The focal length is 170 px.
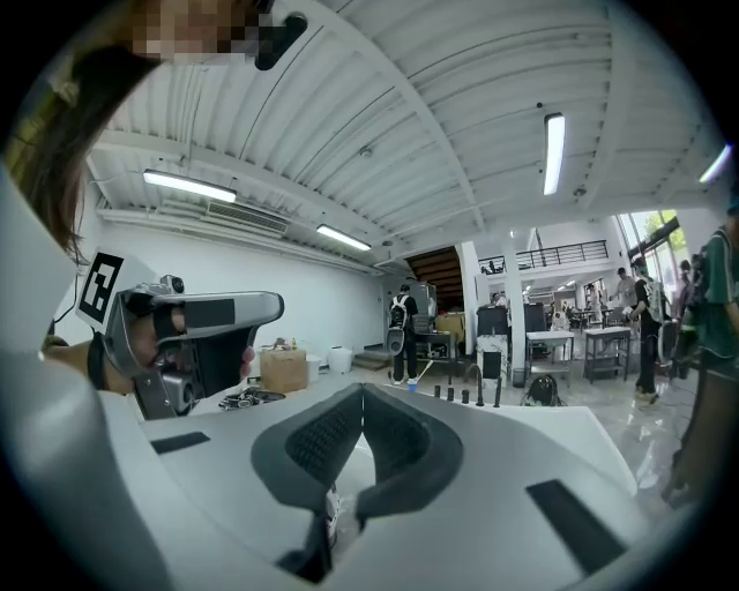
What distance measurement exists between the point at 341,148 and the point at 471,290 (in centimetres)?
350.1

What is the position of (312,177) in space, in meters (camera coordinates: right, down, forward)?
(-0.636, -1.482, 1.814)

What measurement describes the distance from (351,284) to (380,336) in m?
1.86

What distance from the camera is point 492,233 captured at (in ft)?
8.49

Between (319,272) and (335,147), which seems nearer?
(335,147)

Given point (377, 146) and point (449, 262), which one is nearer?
point (377, 146)

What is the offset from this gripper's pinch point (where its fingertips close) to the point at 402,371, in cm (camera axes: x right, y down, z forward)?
(64.6, 117.3, 269.7)

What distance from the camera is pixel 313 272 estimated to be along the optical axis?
3804 millimetres

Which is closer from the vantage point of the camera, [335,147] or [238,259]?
[335,147]

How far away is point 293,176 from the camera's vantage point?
1.76m

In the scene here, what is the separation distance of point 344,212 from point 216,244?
2283mm

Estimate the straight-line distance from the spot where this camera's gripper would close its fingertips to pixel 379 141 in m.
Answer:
2.04

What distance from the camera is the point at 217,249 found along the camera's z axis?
2.41 meters

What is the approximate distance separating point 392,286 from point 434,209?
11.039ft

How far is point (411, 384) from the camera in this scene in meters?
1.19

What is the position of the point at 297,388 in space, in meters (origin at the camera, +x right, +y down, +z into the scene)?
(-1.055, 1.399, 2.454)

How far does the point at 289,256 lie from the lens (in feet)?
11.05

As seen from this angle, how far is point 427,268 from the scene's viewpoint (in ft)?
14.02

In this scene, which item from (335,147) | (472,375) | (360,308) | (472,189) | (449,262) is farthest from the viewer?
(360,308)

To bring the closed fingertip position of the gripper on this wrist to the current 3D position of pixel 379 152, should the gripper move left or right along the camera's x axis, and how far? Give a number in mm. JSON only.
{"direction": "right", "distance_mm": 158}

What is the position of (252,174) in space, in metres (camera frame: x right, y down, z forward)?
(-1.227, -1.358, 1.463)

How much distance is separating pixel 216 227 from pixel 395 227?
2990 millimetres

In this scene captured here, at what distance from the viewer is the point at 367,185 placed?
2.01m

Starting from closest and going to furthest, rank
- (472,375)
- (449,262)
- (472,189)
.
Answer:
(472,189)
(472,375)
(449,262)

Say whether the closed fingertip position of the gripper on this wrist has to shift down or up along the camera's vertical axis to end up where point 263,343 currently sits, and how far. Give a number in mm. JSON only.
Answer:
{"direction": "down", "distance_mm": 753}

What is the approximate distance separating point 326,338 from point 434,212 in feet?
10.91

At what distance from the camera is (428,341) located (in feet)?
9.51
